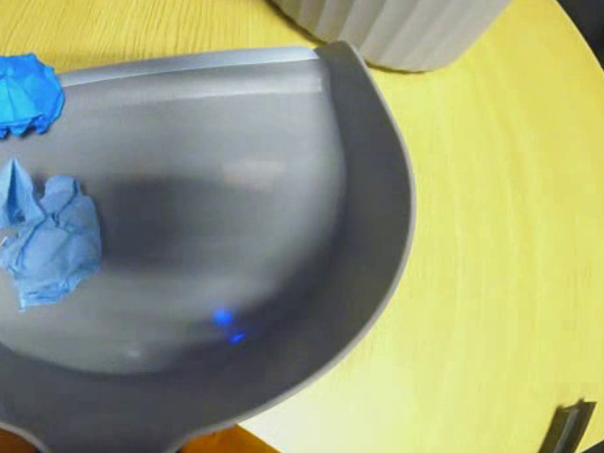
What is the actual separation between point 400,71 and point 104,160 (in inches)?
7.36

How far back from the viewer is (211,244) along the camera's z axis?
0.142 m

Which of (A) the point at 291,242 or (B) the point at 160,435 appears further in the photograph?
(A) the point at 291,242

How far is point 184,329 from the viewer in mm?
133

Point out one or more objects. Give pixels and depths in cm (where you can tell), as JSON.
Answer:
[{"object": "pan", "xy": [308, 257], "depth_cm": 14.6}, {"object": "paler wad", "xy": [43, 224]}, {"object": "darker wad", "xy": [9, 97]}]

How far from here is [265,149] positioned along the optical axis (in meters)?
0.153

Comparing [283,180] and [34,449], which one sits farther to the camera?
[283,180]

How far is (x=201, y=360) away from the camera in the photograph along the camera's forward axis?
0.129m

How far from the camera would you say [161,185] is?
0.141 meters

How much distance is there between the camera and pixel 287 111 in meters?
0.159

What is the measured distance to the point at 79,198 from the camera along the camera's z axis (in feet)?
0.431

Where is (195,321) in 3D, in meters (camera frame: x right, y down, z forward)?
(-0.034, 0.036, 0.134)

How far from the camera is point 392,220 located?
12.8 centimetres

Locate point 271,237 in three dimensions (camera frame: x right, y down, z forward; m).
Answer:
(-0.011, 0.004, 0.147)

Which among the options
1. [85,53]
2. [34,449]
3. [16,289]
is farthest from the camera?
[85,53]

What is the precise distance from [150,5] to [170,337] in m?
0.206

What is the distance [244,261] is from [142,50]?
145mm
